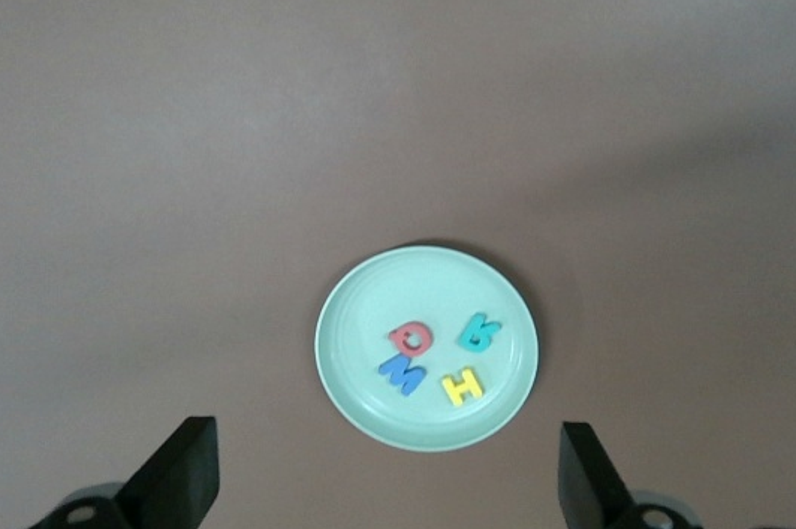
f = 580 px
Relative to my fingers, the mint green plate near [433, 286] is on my right.
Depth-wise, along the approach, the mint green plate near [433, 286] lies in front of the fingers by 36 centimeters.
